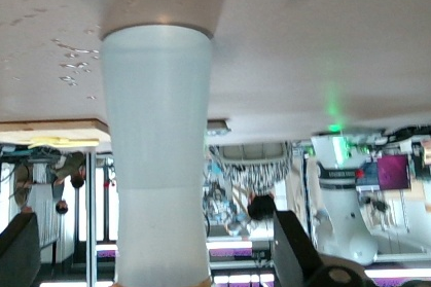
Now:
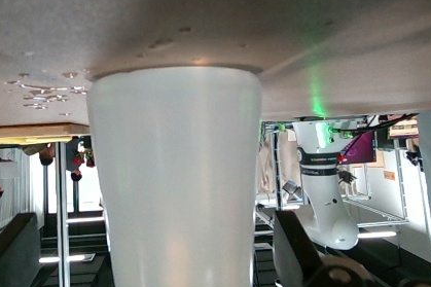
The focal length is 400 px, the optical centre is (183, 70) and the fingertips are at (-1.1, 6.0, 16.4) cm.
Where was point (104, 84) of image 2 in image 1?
[107, 43]
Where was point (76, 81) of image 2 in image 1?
[94, 41]
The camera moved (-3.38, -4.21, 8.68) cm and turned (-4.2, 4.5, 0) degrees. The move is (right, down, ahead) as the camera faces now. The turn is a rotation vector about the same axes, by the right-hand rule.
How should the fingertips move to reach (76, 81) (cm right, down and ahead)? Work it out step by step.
Same point in image 1: (94, 41)
Lens distortion: small
Corrected for the turn = (94, 41) rotated by (4.2, -4.5, 0) degrees = (59, 10)
Disparity in y = 10 − 81 = -71 px
Pixels from centre = 10 − 70 = -60 px
Depth = (focal length × move down − pixels from centre × move ahead) / disparity = (400 × (-4.21) − (-60) × 8.68) / (-71) = (-1684 − (-520.8)) / (-71) = -1163.2 / (-71) = 16.4 cm
Right of the camera = (x − centre x) × depth / focal length = (76 − 183) × 16.4 / 400 = -4.4 cm
Down from the camera = (y − centre y) × depth / focal length = (81 − 70) × 16.4 / 400 = 0.5 cm
From the fingertips = (right, down, depth) − fingertips = (-4.4, 0.5, 16.4) − (-1.1, 6.0, 16.4) = (-3.3, -5.5, 0.0) cm
Between the fingers? no
